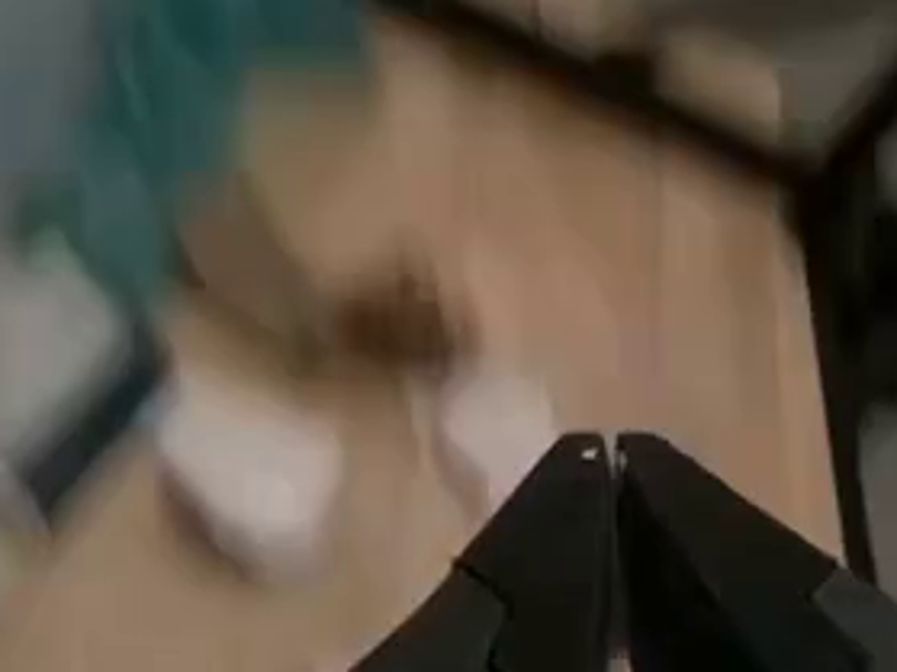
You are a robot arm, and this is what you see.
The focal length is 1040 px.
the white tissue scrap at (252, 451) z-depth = 0.432 meters.
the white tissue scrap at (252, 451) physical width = 0.072 meters.
